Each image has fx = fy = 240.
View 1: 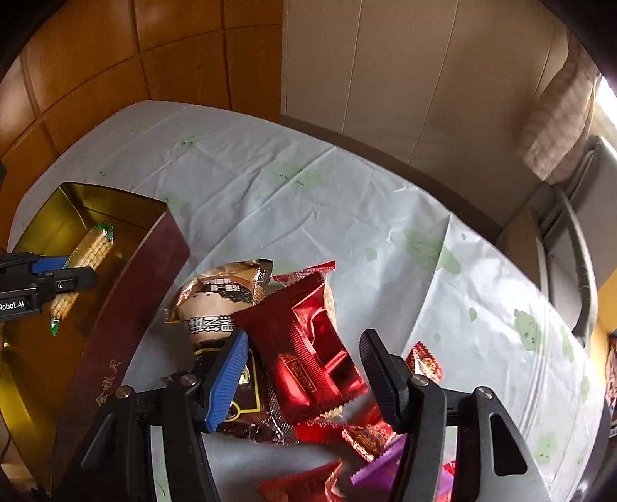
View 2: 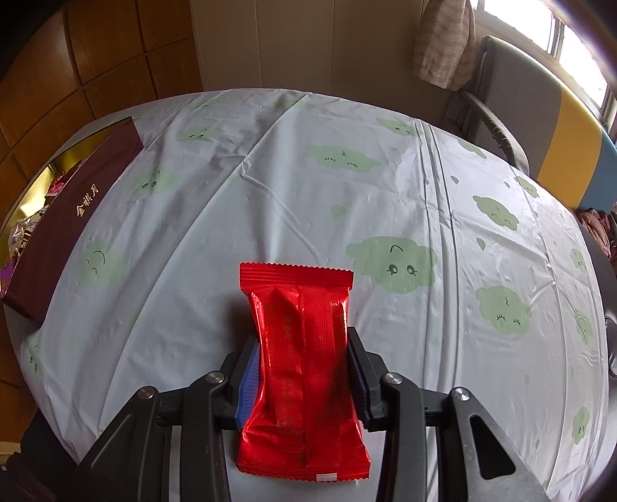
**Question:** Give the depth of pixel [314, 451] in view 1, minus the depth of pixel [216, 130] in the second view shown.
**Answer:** -4.8 inches

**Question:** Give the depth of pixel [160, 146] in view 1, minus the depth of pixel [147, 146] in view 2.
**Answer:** 1.8 inches

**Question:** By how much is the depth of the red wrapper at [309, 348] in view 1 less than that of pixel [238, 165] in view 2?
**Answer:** 3.3 inches

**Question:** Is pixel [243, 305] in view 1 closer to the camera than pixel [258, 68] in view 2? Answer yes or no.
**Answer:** yes

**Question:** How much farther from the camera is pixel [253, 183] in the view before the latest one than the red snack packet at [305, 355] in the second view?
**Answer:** 5.0 inches

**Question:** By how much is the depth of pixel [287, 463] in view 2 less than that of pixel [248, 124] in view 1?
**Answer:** 8.8 inches

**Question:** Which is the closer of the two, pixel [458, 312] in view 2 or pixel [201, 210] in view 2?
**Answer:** pixel [458, 312] in view 2

